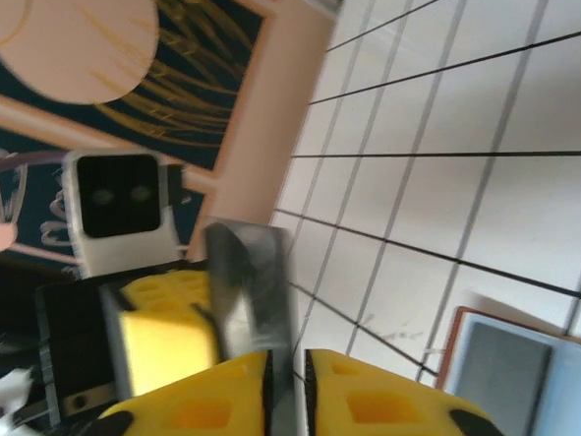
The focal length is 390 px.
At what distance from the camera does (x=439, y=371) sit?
0.33 meters

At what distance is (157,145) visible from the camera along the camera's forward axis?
0.68 meters

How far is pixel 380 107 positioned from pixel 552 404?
1.253 ft

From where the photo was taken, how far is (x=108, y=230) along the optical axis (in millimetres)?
191

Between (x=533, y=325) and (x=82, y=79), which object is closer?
(x=533, y=325)

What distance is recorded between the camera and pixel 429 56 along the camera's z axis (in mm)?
464

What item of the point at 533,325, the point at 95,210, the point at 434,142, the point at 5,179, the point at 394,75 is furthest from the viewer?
the point at 5,179

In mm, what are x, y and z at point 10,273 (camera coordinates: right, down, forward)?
(-170, 33, 228)

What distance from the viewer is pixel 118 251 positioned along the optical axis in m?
0.20

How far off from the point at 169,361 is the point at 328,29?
0.80m

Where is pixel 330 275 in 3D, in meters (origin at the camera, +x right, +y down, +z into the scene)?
(0.052, 0.075, 0.508)

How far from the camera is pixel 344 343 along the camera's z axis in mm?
445

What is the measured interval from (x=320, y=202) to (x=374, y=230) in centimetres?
13.8

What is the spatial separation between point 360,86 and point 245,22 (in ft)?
0.94

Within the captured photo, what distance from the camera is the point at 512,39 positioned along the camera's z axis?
368 mm

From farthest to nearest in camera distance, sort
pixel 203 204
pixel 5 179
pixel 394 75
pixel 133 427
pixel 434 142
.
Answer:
pixel 203 204
pixel 5 179
pixel 394 75
pixel 434 142
pixel 133 427

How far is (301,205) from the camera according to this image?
0.63m

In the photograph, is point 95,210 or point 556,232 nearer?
point 95,210

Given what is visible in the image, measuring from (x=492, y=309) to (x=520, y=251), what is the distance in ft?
0.17

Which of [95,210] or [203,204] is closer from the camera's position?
[95,210]

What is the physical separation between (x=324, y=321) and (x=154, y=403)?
0.44m

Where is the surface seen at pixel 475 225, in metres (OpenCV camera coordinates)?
(0.163, 0.007, 0.345)

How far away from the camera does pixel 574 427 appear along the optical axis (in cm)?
23.3
